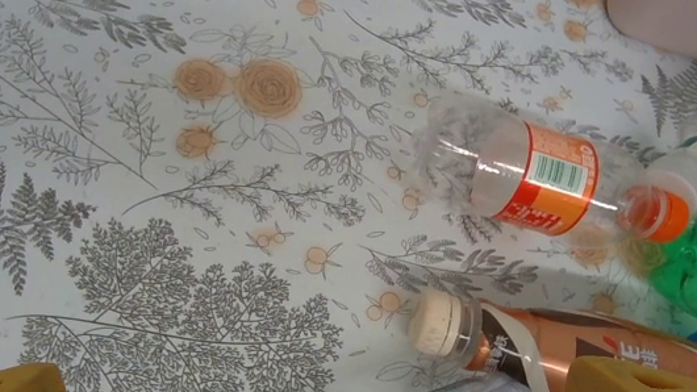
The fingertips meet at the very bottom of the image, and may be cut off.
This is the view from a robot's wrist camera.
### How far laterally do the gripper fingers have to travel to be aligned with the green bottle (m)?
0.219 metres to the right.

### What's the approach distance from the fingertips to the green bottle (m)?
0.179 metres.

